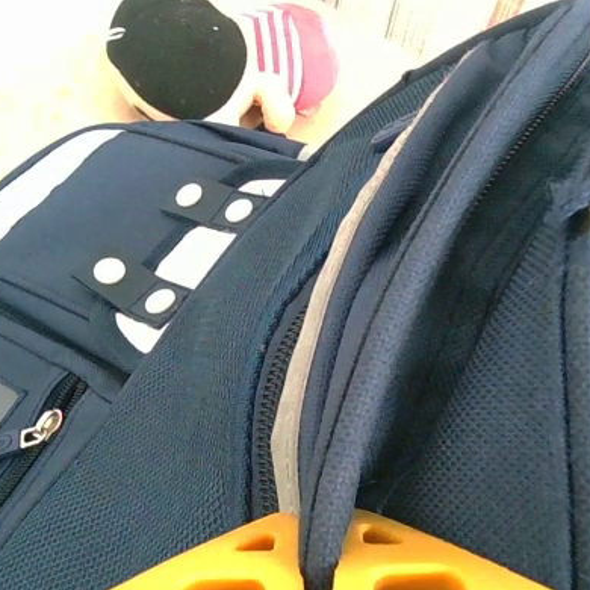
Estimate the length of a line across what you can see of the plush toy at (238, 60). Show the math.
True size ≈ 17.6 cm
Edge pixels: (106, 46), (336, 71)
Apparent size = √((336 − 106)² + (71 − 46)²) = 231 px
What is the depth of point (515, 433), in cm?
8.1
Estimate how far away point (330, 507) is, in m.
0.07
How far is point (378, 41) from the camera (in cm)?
58.0
